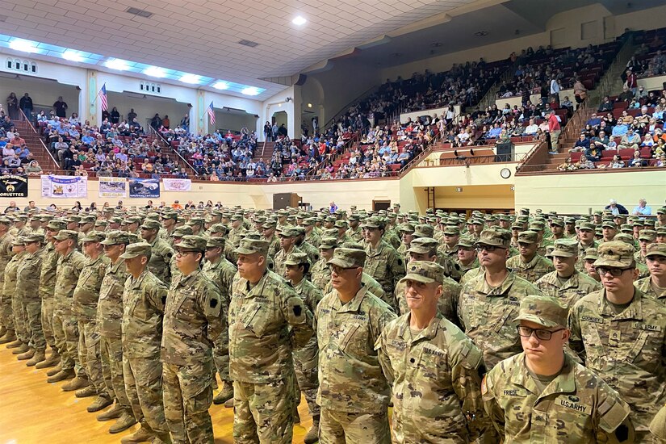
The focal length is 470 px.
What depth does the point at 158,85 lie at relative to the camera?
91.2 feet

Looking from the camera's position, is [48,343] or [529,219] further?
[529,219]

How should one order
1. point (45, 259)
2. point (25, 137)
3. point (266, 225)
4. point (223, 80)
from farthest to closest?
1. point (223, 80)
2. point (25, 137)
3. point (266, 225)
4. point (45, 259)

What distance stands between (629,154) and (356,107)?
687 inches

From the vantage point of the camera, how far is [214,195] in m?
22.4

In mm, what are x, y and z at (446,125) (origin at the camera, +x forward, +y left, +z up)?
(20984, -5111, 4332)

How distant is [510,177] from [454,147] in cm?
303

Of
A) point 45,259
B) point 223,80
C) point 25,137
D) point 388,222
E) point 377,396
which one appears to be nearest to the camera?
point 377,396

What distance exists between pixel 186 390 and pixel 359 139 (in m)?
22.3

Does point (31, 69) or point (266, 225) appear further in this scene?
point (31, 69)

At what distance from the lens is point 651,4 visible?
848 inches

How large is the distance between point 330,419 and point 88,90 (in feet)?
87.0

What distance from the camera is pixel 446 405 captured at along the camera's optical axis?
7.89ft

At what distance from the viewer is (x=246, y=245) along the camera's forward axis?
3451 mm

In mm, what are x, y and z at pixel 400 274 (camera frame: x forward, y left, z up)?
(5664, -812, -641)

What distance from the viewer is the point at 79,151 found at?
19844 millimetres

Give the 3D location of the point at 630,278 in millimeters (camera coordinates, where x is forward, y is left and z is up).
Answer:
(3002, -1914, -360)

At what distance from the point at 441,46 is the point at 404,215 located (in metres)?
18.3

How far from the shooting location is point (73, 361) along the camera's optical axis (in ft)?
18.7

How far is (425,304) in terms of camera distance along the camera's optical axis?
8.20ft

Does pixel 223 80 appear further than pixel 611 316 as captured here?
Yes

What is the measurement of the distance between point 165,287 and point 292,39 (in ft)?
64.3

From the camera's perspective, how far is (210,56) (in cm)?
2348
